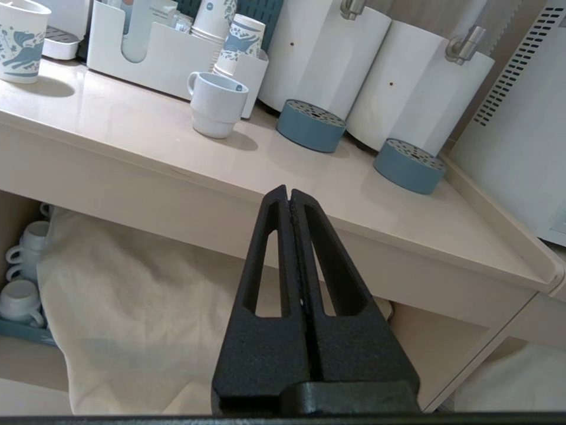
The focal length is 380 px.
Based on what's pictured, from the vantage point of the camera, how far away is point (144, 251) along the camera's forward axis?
0.735 meters

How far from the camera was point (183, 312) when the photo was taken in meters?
0.698

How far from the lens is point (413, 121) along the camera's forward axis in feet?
2.429

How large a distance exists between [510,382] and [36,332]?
3.086 ft

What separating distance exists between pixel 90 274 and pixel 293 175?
41.8 centimetres

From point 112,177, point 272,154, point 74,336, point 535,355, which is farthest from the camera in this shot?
point 535,355

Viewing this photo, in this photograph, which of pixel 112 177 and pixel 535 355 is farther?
pixel 535 355

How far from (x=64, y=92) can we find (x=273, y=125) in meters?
0.351

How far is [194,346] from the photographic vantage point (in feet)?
2.344

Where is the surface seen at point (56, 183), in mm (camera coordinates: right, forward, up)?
(-270, 444, 34)

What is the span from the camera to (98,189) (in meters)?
0.449

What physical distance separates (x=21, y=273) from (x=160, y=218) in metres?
0.443

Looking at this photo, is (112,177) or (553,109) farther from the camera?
(553,109)

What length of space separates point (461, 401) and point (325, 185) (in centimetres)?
60.6

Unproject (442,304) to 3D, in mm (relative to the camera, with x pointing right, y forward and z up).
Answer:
(229, 572, -132)

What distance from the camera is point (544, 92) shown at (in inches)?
28.69

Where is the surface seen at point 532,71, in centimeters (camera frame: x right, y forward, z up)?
(47.2, 77.0, 26.9)

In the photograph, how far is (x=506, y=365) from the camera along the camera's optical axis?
2.626 feet

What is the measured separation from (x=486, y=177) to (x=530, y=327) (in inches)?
12.34

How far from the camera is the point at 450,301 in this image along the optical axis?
56.9cm

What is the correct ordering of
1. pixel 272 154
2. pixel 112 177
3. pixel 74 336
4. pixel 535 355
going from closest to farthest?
pixel 112 177, pixel 272 154, pixel 74 336, pixel 535 355

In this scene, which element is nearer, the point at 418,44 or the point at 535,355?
the point at 418,44

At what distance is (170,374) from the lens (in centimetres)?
72.4
